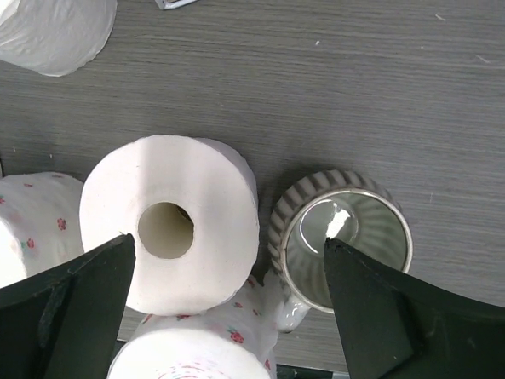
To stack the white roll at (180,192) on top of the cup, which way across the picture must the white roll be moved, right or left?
right
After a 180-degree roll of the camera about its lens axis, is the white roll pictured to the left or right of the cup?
right
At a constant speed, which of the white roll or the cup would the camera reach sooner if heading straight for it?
the white roll
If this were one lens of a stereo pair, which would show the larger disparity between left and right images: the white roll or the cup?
the white roll
